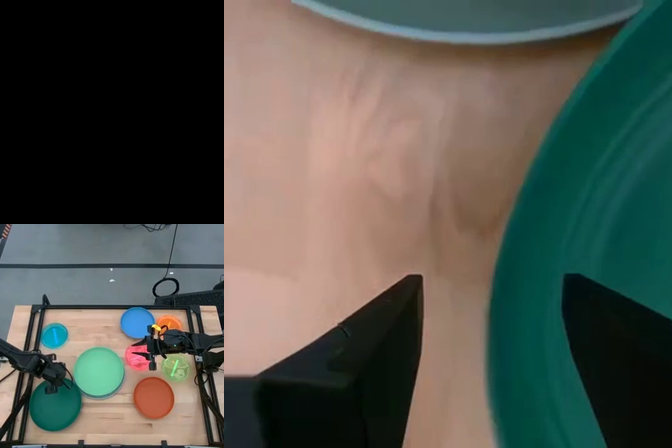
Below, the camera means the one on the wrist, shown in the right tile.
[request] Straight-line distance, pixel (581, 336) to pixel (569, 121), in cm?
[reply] Approximately 6 cm.
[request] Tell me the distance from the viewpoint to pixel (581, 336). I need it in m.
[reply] Approximately 0.09 m.
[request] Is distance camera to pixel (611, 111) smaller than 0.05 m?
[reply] No.
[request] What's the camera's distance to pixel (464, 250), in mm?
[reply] Approximately 146 mm.
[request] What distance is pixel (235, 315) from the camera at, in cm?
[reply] Approximately 16 cm.
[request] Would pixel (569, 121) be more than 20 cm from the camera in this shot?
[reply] No.
